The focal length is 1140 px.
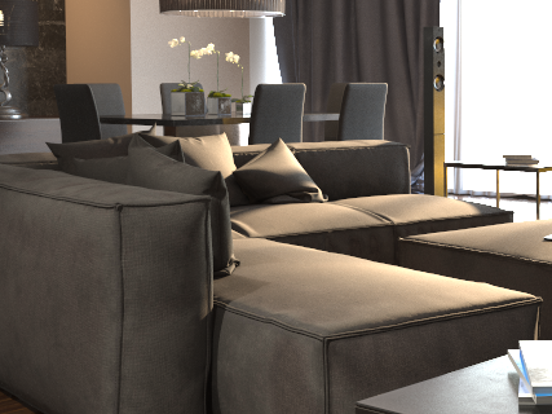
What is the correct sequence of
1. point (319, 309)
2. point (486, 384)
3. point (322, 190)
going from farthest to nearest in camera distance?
point (322, 190) > point (319, 309) > point (486, 384)

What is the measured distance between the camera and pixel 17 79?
1004 centimetres

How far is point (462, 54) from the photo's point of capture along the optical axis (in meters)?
9.42

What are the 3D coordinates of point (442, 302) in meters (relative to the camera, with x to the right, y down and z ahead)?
(0.44, 0.25, 2.99)

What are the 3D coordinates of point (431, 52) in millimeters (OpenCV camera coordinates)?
(823, -826, 6017)

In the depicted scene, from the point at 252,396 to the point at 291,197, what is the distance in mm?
2069

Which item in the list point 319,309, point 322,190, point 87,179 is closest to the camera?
point 319,309

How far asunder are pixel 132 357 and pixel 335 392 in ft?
1.83

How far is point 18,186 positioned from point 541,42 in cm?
614

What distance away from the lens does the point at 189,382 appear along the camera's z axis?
308cm

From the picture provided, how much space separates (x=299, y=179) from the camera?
5075 millimetres

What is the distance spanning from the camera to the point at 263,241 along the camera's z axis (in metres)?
4.19

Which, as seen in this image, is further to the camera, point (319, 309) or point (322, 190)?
point (322, 190)

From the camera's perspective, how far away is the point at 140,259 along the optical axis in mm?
2984

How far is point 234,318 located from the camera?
10.1 ft

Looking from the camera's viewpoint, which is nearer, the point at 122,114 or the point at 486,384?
the point at 486,384

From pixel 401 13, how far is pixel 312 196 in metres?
5.01

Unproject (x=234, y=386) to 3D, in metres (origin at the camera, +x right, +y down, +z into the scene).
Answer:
(-0.10, 0.47, 3.07)

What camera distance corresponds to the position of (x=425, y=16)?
9.43 metres

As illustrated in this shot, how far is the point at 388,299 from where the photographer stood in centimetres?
300

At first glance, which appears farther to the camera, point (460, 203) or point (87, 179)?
point (460, 203)

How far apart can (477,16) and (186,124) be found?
11.6ft

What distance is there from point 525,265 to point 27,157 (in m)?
2.18
